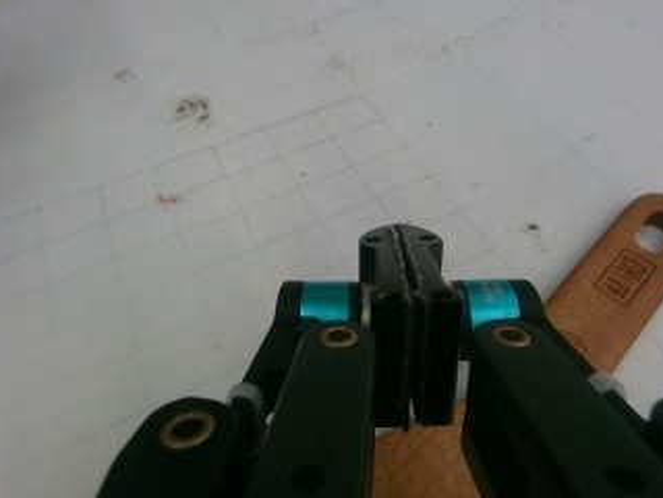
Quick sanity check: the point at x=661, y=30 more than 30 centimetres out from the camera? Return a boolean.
False
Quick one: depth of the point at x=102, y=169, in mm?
Approx. 188 millimetres.
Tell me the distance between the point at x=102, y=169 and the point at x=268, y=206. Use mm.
Approx. 75 millimetres.
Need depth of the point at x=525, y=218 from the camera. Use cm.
Approx. 15.6 centimetres.
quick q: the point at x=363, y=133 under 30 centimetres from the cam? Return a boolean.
True
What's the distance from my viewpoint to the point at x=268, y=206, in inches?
Approx. 6.6 inches.
